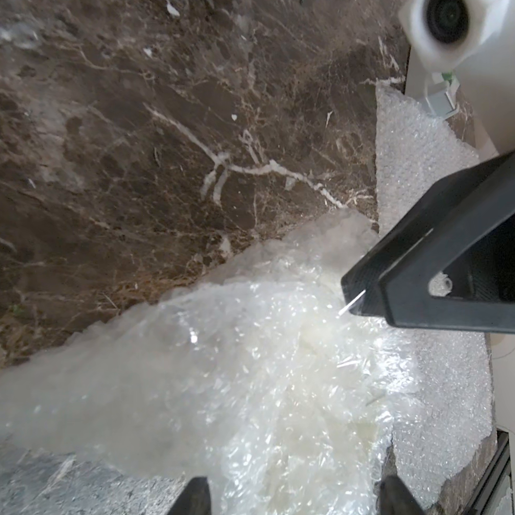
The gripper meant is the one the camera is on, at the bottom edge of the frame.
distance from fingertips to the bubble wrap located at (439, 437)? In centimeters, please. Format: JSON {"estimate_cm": 37.4}
